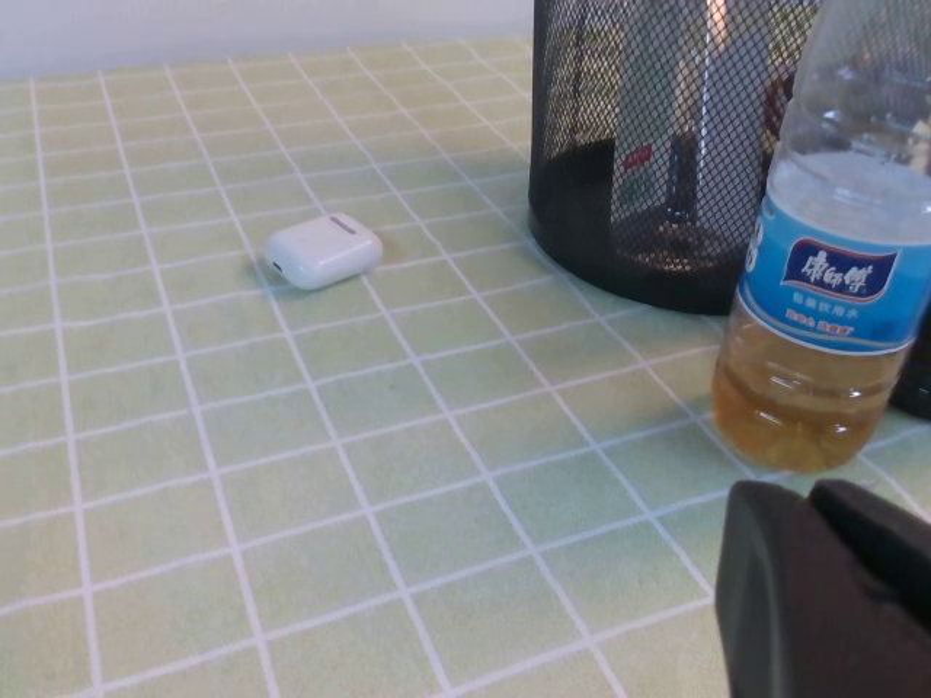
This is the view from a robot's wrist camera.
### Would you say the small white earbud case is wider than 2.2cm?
Yes.

